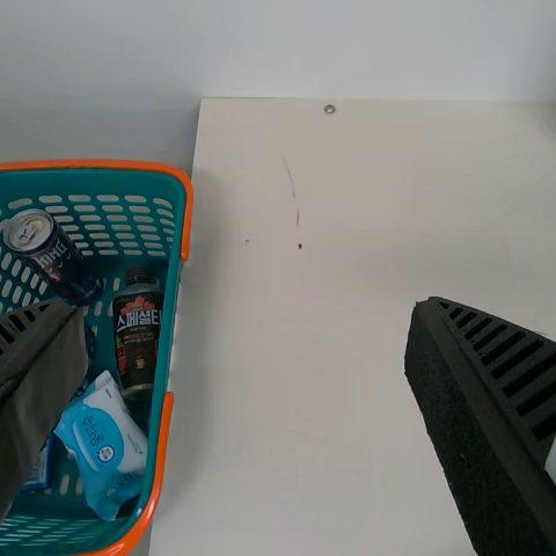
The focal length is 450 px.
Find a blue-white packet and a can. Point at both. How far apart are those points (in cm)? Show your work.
Blue-white packet: pixel (105, 441), depth ≈ 48.3 cm
Can: pixel (64, 265), depth ≈ 52.6 cm
Offset across the image ≈ 20.1 cm
Depth offset = 52.6 − 48.3 = 4.3 cm
Straight-line distance = √(offset across the image² + depth offset²) = √(20.1² + 4.3²) = 20.6 cm
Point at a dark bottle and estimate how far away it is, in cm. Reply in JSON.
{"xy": [139, 330], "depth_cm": 52.6}
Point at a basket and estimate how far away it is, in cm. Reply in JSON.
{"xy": [168, 305], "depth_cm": 40.1}
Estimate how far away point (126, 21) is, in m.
0.499
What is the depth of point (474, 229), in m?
0.509
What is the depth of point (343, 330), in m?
0.456
